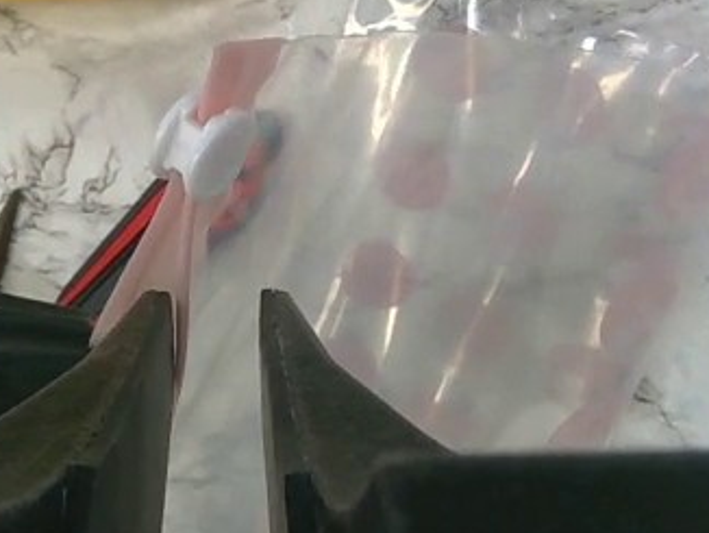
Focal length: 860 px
[request] What's the straight distance from pixel (x=666, y=325) over to pixel (x=670, y=214) (inches)? Just the number.
[reply] 1.4
[request] What's the straight distance from pixel (x=57, y=9) over to pixel (x=464, y=33) (inches)? Just the number.
[reply] 7.3
[request] What's the straight distance from pixel (x=355, y=40) over to pixel (x=707, y=68) (inches)? Just the number.
[reply] 4.3
[request] Now determine: pixel (x=666, y=325) or pixel (x=235, y=296), which is farther from the camera?
[reply] pixel (x=235, y=296)
[request] Who's farther from the camera here, pixel (x=707, y=68) or pixel (x=355, y=40)?
[reply] pixel (x=355, y=40)
[request] How much depth separates pixel (x=670, y=214) from pixel (x=57, y=9) (inches)? Just the number.
[reply] 3.6
[request] How far away from the viewer does pixel (x=464, y=33) sit (inches)? Just the number.
[reply] 11.1
